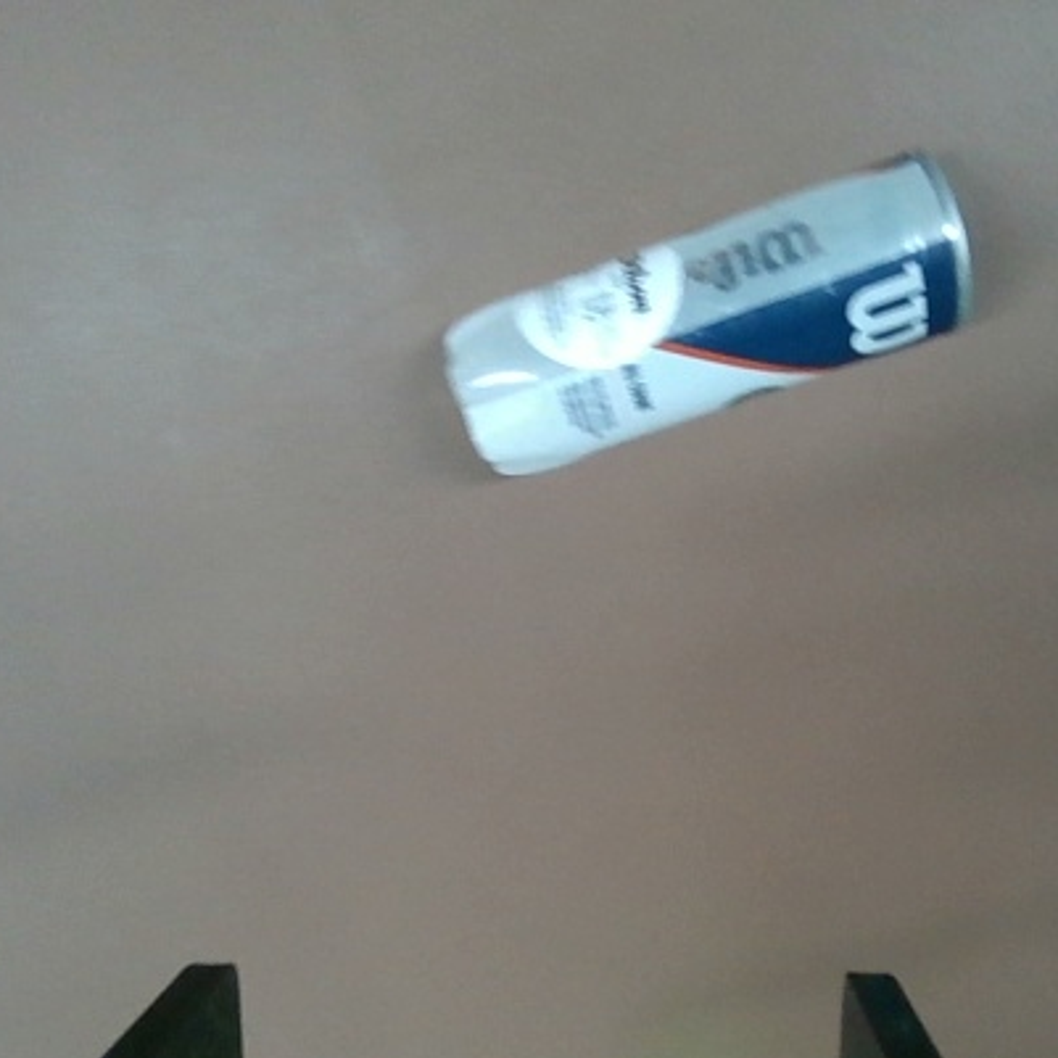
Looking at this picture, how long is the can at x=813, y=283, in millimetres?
211 mm.
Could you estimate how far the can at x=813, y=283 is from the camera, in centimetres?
40.3 cm.
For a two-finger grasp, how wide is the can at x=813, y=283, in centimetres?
6.9 cm.
